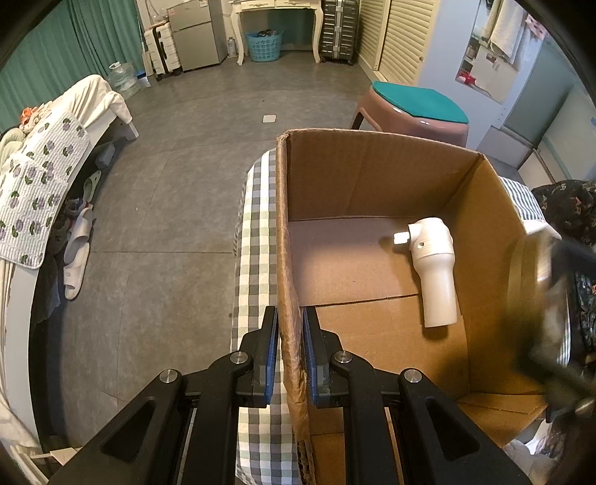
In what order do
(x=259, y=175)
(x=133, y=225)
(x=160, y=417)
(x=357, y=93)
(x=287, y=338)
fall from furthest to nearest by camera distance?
(x=357, y=93) → (x=133, y=225) → (x=259, y=175) → (x=287, y=338) → (x=160, y=417)

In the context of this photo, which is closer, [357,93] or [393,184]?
[393,184]

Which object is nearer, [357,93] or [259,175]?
[259,175]

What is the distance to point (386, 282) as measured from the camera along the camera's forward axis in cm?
20.2

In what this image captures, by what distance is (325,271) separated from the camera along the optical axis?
208 millimetres

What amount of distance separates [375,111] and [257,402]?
636 mm

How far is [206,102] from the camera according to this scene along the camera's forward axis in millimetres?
1252

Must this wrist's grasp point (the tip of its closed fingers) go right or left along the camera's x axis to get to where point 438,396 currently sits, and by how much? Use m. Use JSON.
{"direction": "right", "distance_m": 0.047}

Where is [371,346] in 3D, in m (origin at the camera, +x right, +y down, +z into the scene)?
(0.072, 0.079, 0.181)

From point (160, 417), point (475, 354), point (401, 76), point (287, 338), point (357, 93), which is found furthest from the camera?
point (357, 93)

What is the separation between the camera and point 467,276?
17.9 cm

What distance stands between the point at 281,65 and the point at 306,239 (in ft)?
6.911

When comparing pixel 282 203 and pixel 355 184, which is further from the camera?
pixel 355 184

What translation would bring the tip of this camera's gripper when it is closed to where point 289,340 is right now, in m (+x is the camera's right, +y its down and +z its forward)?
(0.001, 0.000, -0.041)

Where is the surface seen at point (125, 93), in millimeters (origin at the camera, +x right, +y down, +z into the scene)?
(-1706, -1691, 1463)

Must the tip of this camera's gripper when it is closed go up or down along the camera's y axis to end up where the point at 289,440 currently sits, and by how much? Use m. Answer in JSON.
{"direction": "down", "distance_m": 0.126}

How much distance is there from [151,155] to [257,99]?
0.751 meters

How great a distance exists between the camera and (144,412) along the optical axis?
0.154 feet

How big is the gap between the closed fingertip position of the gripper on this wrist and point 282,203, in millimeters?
64

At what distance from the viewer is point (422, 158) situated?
152mm

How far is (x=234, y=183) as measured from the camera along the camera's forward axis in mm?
917

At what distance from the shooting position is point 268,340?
87 millimetres

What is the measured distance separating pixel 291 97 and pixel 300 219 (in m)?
1.391

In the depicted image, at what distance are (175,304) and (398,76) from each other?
177.9 cm

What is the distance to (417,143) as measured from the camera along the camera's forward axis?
140 mm

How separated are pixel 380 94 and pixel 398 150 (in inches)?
18.34

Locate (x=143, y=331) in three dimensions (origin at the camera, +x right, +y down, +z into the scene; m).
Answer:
(-0.523, 0.271, 0.674)
